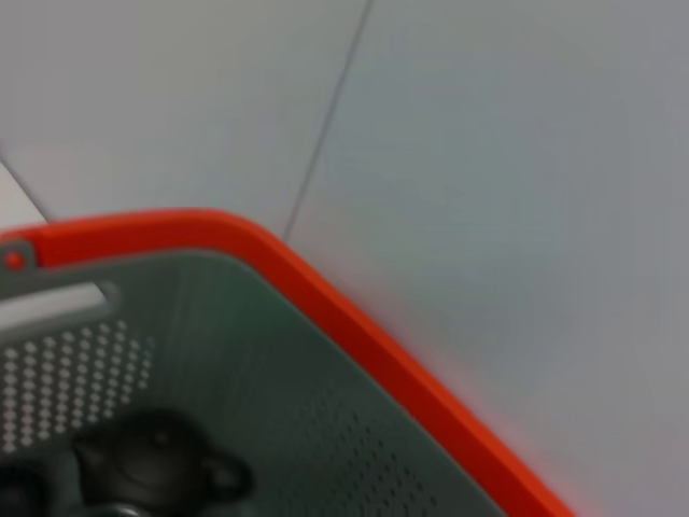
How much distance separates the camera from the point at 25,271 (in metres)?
0.316

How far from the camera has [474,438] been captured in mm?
315

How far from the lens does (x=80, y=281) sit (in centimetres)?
34.1

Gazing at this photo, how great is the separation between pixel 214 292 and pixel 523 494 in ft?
0.679

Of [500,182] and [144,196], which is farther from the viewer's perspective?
[144,196]

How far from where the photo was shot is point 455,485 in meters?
0.326

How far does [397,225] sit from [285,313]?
89 millimetres

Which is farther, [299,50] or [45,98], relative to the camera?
[45,98]

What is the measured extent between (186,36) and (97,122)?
0.467 ft

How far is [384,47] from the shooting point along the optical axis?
1.020 ft

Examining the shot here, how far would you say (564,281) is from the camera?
28.3cm

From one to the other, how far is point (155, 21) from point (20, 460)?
28.8cm

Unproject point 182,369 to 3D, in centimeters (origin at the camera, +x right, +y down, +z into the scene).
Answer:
(-11.3, 7.3, 44.0)

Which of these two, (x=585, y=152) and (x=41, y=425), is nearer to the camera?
(x=585, y=152)

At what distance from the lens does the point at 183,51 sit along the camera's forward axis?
1.357 feet

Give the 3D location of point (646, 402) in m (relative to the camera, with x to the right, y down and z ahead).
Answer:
(0.123, 0.058, 0.274)

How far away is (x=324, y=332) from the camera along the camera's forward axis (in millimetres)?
359

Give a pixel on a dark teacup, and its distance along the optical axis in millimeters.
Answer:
(152, 464), 399 millimeters
